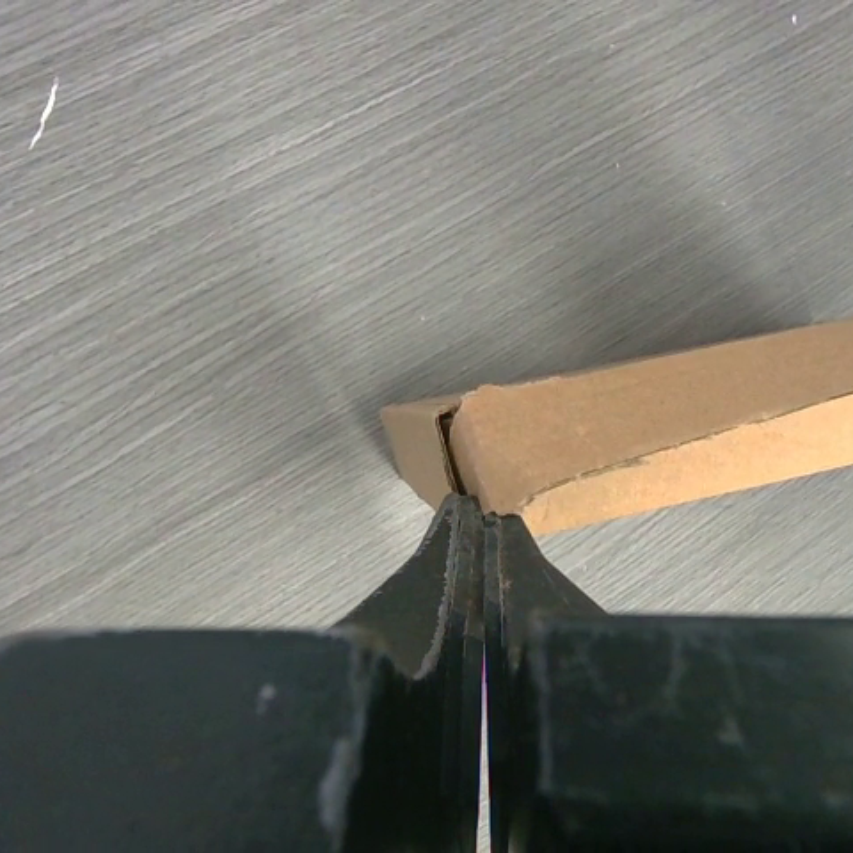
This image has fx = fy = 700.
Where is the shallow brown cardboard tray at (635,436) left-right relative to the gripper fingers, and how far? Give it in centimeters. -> right 3.3 cm
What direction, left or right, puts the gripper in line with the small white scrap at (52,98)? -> left
